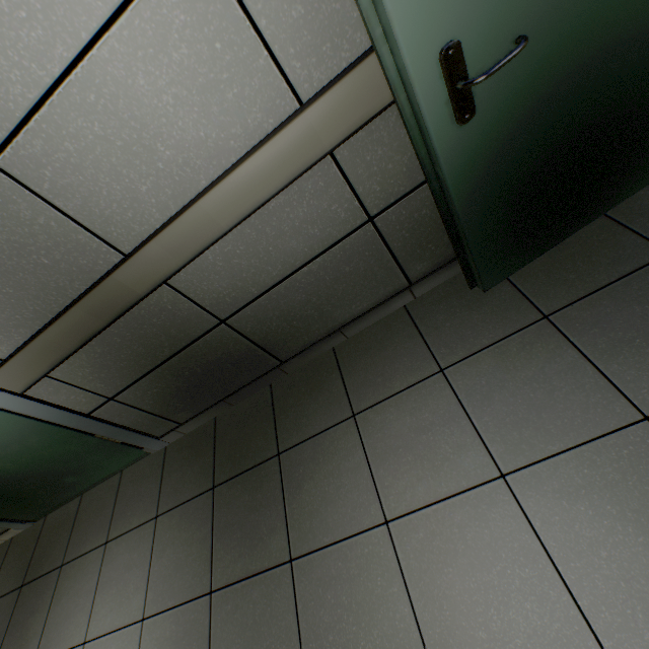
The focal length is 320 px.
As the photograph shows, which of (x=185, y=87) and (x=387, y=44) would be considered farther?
(x=185, y=87)

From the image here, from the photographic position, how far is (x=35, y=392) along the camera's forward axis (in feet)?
5.89

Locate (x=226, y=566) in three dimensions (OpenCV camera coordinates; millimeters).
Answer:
(-495, 1223, 1641)

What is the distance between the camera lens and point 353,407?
5.65 ft

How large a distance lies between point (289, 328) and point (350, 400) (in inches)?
20.7

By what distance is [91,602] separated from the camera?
79.0 inches

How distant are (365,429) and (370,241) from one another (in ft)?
3.03

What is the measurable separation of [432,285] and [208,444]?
5.78 feet

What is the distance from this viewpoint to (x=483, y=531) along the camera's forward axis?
1.16 meters

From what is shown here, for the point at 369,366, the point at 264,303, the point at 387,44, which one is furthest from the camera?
the point at 369,366

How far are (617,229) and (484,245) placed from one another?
63cm

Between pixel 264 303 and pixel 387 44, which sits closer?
pixel 387 44

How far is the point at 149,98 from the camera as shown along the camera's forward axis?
1.02m

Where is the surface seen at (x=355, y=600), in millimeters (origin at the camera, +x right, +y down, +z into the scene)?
(121, 1078, 1266)

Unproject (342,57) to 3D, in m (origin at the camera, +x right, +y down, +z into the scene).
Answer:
(0.06, -0.86, 1.05)

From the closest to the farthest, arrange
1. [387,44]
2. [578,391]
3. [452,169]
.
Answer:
[387,44], [452,169], [578,391]

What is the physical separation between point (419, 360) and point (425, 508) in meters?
0.66

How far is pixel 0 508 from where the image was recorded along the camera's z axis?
101 inches

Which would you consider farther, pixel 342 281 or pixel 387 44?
pixel 342 281

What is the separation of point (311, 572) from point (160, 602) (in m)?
0.98

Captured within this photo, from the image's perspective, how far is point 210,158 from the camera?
1171 mm

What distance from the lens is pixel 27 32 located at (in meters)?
0.87

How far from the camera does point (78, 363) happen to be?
67.4 inches
